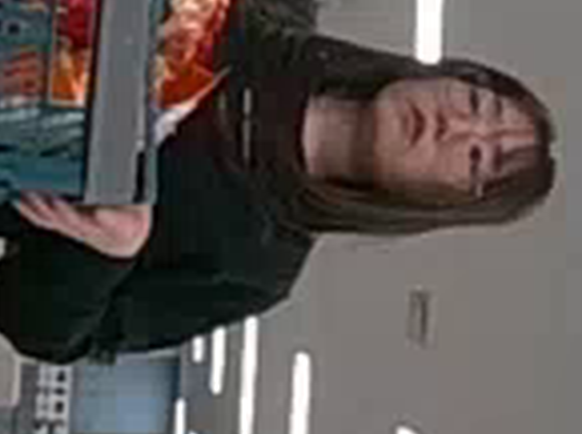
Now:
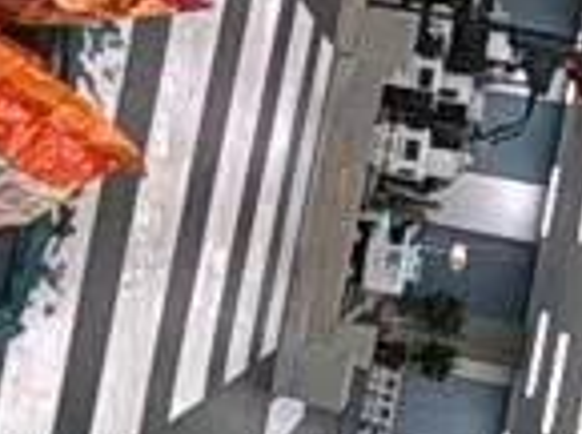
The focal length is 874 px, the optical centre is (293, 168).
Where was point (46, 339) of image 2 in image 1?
out of view
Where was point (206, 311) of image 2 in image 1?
out of view
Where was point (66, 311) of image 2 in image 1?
out of view
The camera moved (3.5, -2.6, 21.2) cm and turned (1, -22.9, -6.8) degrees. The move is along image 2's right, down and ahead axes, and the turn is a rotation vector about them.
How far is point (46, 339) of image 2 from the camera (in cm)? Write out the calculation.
In image 1: out of view, so can't triangulate
Estimated depth ~ 258.9 cm
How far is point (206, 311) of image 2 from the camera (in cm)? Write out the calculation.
In image 1: out of view, so can't triangulate
Estimated depth ~ 419.6 cm
